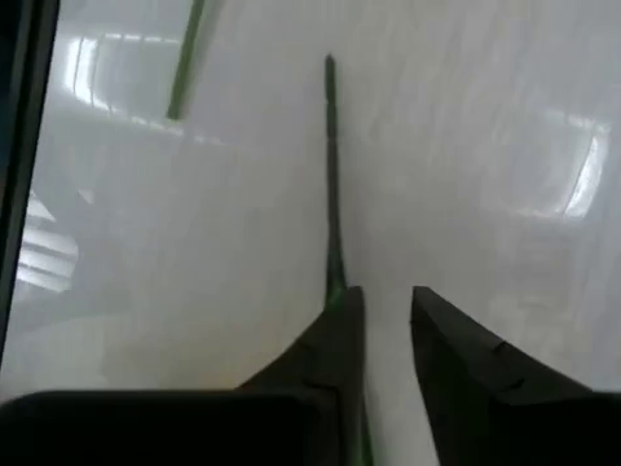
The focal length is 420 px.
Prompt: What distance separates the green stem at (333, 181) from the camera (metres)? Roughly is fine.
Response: 0.18 metres

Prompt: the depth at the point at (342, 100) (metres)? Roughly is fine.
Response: 0.17 metres

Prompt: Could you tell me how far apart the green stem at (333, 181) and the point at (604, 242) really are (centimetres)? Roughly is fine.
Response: 11 centimetres

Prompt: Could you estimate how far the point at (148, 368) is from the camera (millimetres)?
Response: 203 millimetres

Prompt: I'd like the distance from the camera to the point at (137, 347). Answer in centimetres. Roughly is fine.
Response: 20 centimetres

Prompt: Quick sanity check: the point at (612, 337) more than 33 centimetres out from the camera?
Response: nope

